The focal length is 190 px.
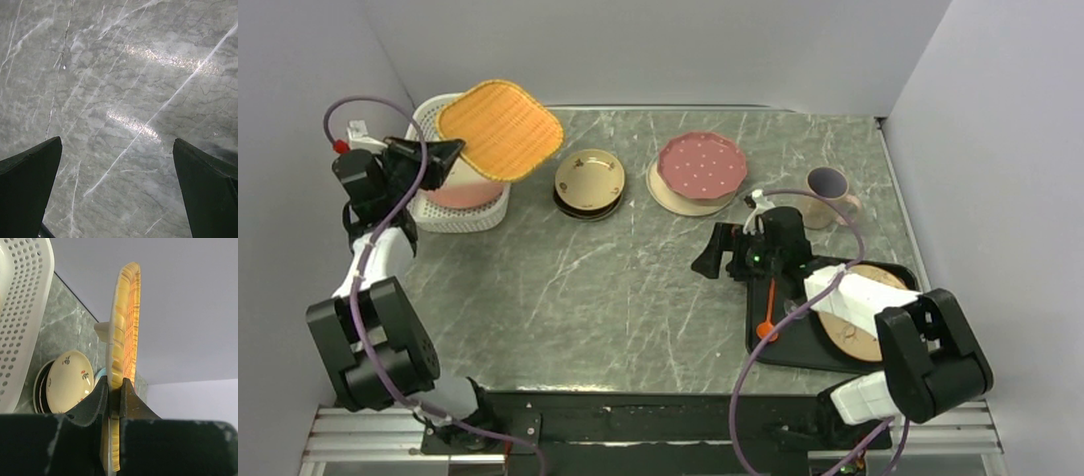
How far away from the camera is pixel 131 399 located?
97 millimetres

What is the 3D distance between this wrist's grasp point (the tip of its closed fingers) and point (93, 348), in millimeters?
464

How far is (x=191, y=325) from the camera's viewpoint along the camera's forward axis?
24.46 inches

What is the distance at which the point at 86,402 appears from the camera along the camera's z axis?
3.73 inches

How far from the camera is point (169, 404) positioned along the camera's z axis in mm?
1047

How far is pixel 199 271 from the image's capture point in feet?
1.440

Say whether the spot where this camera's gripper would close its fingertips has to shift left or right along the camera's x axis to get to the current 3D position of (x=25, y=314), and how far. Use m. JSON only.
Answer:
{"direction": "left", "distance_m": 0.144}

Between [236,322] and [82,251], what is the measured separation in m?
0.483

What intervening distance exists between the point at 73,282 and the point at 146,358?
18.76 inches

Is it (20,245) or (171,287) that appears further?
(171,287)

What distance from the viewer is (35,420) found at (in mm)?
34

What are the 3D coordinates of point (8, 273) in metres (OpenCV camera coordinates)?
(-0.195, -0.147, 0.347)

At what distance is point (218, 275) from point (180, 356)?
427mm

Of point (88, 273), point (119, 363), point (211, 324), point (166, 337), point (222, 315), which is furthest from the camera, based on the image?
point (166, 337)

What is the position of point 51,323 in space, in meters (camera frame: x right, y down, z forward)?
(-0.154, -0.076, 0.447)

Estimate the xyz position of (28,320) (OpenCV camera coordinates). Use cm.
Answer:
(-13.6, -5.5, 29.5)

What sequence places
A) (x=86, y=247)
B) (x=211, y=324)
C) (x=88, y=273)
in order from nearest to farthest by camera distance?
(x=86, y=247) < (x=88, y=273) < (x=211, y=324)

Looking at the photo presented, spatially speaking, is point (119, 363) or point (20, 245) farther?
point (20, 245)

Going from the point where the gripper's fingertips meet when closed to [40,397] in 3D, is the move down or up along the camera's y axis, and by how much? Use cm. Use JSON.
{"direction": "down", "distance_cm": 5.5}

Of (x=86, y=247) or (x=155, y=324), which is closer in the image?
(x=86, y=247)

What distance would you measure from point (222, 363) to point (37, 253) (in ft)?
2.630

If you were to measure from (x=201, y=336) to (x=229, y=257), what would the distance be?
1.012 ft

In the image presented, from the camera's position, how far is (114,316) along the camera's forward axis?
116 millimetres

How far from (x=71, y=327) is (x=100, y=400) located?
17.53 inches

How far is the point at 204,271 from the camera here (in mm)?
436

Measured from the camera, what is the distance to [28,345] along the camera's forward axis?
27.4 centimetres

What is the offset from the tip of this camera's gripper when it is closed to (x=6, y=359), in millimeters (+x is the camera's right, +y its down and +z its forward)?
(-155, -15, 123)
